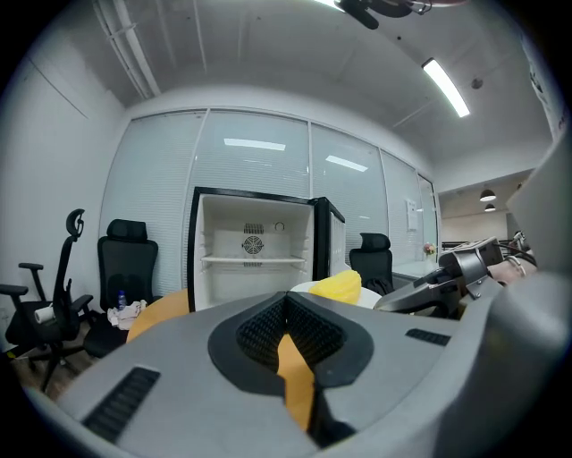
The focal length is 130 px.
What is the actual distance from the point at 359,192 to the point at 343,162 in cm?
37.0

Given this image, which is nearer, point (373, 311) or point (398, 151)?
point (373, 311)

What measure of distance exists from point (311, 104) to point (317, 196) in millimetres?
1219

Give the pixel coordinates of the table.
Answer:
(161, 313)

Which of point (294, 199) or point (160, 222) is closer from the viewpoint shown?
point (294, 199)

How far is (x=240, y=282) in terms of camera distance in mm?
544

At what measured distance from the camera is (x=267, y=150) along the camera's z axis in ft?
3.621

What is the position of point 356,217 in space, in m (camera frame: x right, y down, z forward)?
(0.711, -0.095, 1.272)

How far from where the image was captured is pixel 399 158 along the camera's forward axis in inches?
63.15

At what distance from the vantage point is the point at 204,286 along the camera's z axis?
1.249 ft

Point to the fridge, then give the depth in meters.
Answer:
(253,259), 0.410 meters

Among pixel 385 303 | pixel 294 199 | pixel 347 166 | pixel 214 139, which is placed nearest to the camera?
pixel 385 303

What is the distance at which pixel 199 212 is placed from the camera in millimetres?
344

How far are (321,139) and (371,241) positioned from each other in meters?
1.134

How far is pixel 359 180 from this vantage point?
1.334m

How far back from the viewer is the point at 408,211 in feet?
5.094

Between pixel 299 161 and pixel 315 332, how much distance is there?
1293 mm

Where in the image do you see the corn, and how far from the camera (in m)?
(337, 288), 0.172 m

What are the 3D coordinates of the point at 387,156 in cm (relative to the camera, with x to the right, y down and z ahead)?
(145.4, -102.1, 152.9)

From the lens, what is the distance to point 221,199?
37.6 centimetres

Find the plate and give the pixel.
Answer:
(305, 290)
